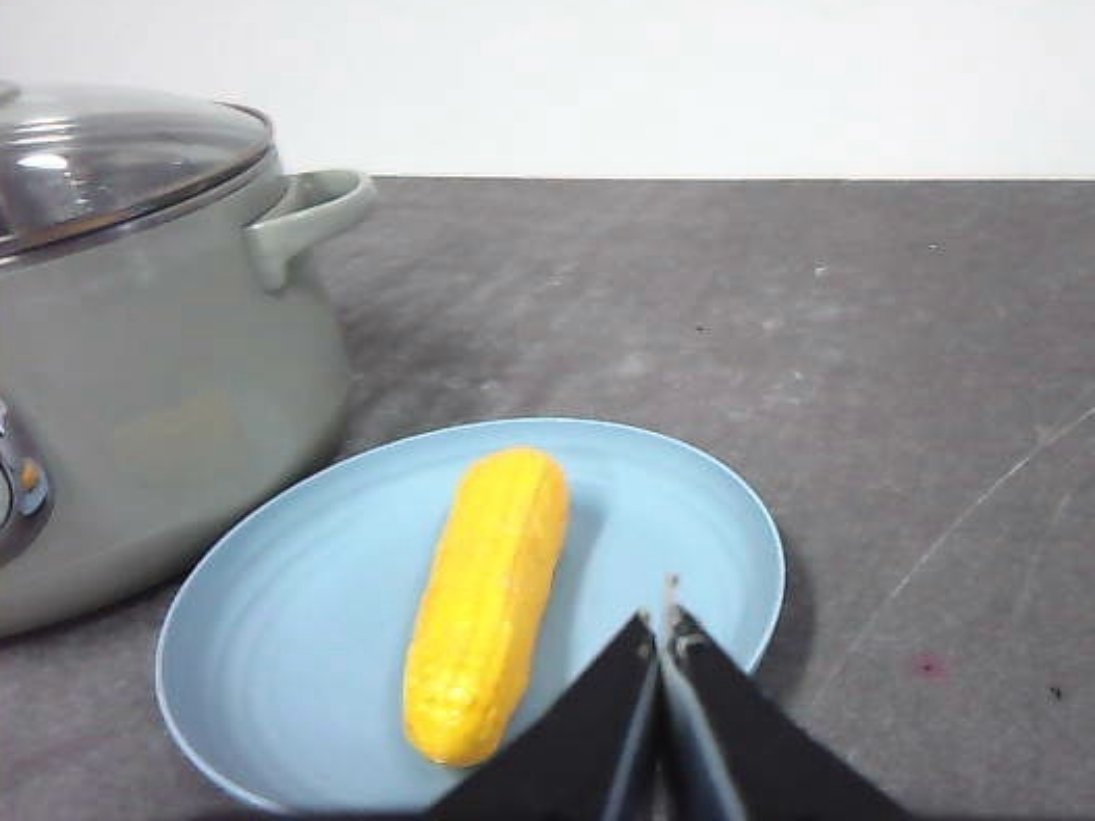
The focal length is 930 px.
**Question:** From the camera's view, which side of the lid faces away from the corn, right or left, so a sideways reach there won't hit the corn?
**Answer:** Left.

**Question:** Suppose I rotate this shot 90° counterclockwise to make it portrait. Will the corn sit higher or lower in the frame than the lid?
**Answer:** Higher.

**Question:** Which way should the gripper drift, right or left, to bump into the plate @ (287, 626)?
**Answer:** Left.

